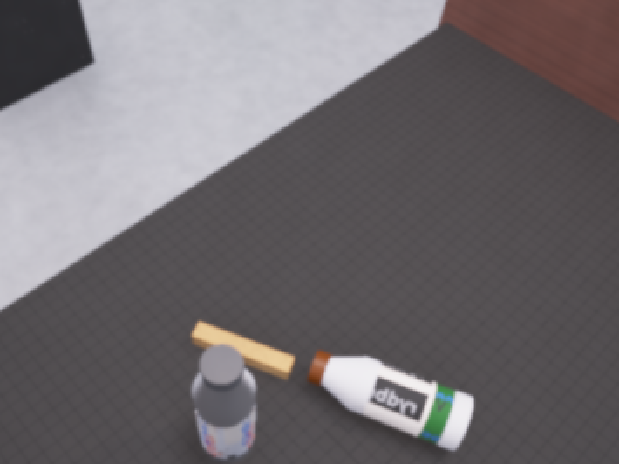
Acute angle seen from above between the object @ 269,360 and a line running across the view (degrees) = 20 degrees
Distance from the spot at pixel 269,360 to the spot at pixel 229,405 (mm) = 138 millimetres
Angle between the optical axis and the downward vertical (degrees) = 38 degrees
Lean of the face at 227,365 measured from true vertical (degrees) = 90 degrees
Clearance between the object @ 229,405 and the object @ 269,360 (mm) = 48 millimetres
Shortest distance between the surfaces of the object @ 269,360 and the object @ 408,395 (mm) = 19 millimetres
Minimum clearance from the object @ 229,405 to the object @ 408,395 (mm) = 60 millimetres
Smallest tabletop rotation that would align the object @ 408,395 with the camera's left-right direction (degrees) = 21 degrees
